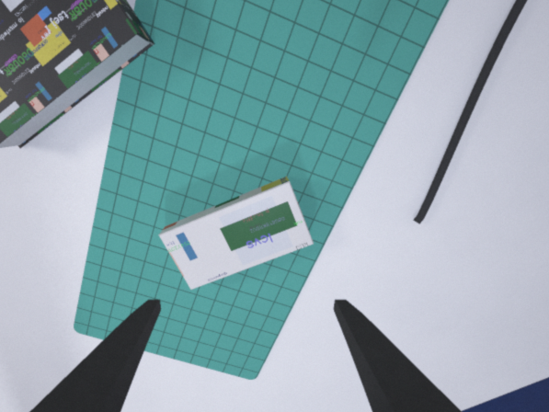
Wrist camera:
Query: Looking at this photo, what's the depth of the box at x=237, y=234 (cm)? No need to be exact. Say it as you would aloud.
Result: twenty-three centimetres
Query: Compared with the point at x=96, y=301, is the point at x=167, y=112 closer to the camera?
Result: yes
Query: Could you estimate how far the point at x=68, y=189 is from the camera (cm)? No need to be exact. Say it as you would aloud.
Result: twenty-three centimetres
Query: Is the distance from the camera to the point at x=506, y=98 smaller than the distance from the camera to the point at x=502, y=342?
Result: yes
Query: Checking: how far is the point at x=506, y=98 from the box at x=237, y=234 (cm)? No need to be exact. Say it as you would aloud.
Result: twenty-four centimetres
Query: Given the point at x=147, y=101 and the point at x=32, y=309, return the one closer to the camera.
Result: the point at x=147, y=101
